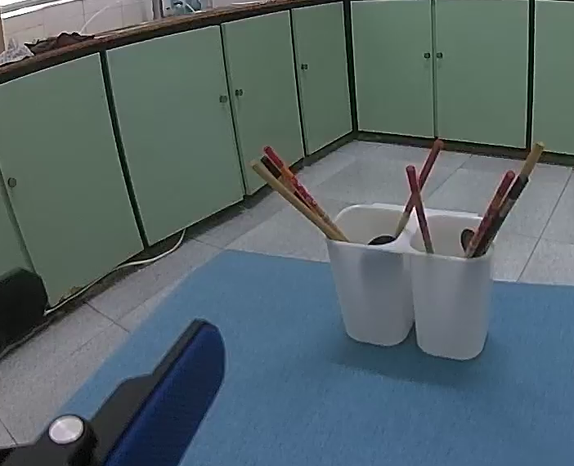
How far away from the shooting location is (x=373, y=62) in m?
2.364

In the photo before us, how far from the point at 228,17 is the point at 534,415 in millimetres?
1745

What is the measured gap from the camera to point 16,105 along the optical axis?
127.2 cm

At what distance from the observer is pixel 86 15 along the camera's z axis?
6.124 ft

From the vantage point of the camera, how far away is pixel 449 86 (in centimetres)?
215.7

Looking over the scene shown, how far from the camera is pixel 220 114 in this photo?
1846mm

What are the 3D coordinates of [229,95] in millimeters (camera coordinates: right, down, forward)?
(-232, -508, 1856)

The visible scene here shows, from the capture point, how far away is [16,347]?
1.417 meters

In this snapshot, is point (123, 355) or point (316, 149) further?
point (316, 149)

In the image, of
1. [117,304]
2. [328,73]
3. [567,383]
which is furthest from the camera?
[328,73]

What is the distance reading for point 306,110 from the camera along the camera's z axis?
2.246m

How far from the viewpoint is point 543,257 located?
4.623 feet

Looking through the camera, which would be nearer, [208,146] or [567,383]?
[567,383]

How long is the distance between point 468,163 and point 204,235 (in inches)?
46.81

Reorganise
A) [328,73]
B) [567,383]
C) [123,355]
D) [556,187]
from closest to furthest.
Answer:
[567,383], [123,355], [556,187], [328,73]

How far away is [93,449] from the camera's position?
8.1cm

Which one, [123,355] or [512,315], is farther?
[123,355]

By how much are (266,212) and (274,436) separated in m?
1.606

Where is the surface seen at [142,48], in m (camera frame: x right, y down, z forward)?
(-0.503, -0.577, 1.538)

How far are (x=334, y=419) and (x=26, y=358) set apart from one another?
1.301 metres

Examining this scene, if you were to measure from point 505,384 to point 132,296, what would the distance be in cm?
138.7

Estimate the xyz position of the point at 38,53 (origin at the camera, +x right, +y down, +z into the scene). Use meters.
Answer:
(-0.812, -0.514, 1.372)

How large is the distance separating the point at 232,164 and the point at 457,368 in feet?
5.253
